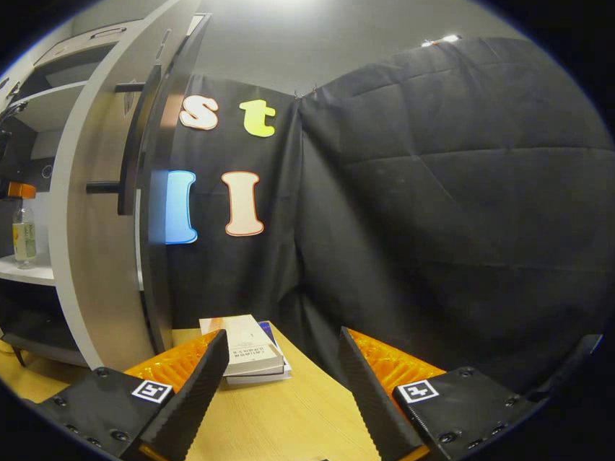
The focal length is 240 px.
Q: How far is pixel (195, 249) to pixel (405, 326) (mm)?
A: 812 millimeters
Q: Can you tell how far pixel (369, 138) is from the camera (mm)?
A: 796 millimeters
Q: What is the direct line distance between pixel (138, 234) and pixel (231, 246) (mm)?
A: 578 millimeters
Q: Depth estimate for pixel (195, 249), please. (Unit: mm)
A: 759 millimeters
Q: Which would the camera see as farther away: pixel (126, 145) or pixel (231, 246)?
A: pixel (231, 246)
